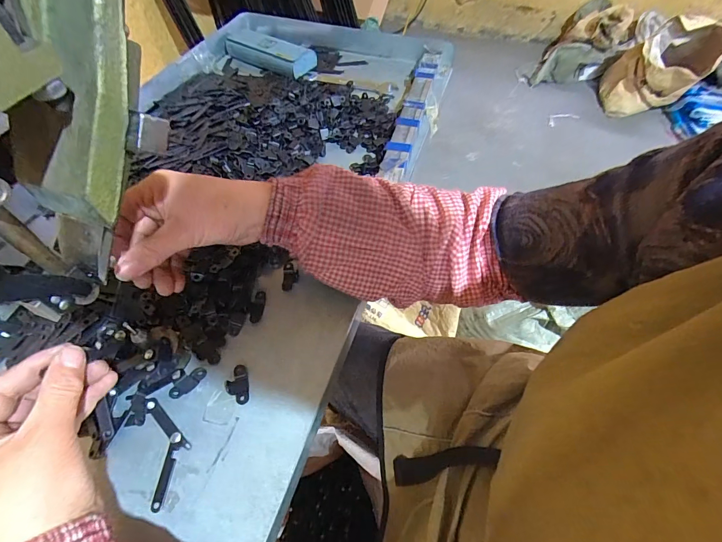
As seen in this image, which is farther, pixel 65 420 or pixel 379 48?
pixel 379 48

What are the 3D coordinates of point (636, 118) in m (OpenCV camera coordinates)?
(1.457, -0.810, 1.907)

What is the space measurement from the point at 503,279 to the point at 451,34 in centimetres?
255.9

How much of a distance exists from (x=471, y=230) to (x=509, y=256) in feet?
0.137

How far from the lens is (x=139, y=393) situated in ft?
0.968

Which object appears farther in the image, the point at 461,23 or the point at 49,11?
the point at 461,23

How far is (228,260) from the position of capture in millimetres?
359

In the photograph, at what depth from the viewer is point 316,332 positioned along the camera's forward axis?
34.0cm

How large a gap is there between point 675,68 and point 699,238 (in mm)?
2199

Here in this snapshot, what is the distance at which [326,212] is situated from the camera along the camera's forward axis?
30.9cm

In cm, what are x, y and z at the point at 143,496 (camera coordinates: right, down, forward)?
(-16.0, 16.5, 26.4)

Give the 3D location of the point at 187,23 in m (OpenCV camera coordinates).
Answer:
(-0.588, -0.839, 1.221)

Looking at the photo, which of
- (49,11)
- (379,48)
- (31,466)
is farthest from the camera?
(379,48)

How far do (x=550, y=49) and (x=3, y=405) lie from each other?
277.4 centimetres

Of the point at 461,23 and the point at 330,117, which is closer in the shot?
the point at 330,117

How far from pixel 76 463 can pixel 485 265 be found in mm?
332

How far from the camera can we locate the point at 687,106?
1.833m

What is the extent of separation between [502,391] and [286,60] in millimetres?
583

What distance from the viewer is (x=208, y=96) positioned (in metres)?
0.536

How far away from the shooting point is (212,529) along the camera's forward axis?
25.1cm

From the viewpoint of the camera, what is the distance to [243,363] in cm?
32.0

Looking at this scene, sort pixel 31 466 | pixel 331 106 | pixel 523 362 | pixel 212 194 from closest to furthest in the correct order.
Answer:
pixel 31 466
pixel 212 194
pixel 523 362
pixel 331 106

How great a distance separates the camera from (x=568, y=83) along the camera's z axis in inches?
80.40
